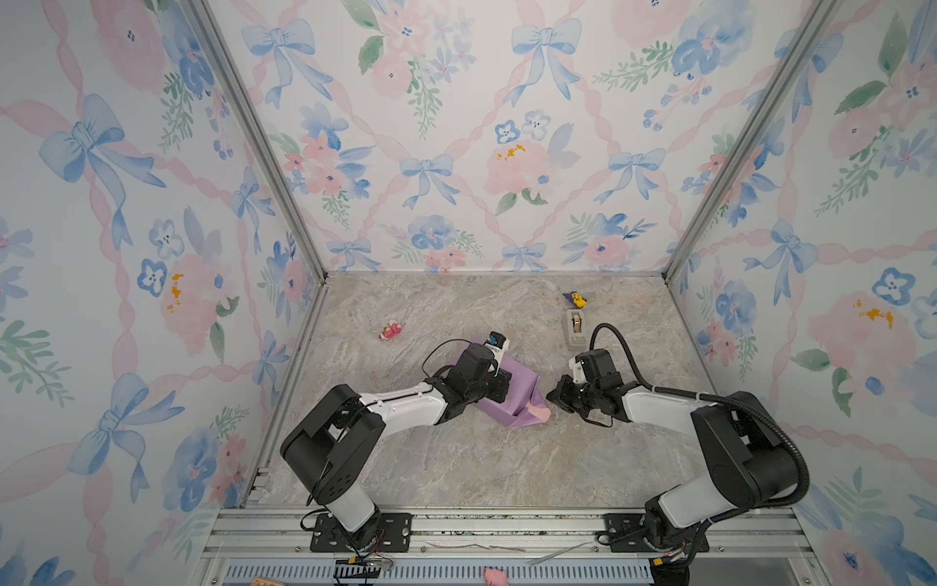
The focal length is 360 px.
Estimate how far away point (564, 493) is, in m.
0.811
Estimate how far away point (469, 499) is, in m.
0.802
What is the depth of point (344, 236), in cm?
116.5
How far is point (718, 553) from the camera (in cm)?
74.0
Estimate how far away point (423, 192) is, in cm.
105.6
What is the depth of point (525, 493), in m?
0.810
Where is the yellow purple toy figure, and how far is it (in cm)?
(579, 302), 114.5 cm
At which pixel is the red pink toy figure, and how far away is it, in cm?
(393, 328), 106.6 cm
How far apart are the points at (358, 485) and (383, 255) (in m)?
0.815
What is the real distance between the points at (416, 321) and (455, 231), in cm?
31.4
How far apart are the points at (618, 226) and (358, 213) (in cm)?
80.7
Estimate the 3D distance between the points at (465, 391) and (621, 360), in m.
0.546
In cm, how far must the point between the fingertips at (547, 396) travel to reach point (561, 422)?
7.2
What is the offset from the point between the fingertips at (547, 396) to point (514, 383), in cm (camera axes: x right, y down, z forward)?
-9.1, -4.3, -4.3
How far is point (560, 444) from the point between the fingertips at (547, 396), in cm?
12.0
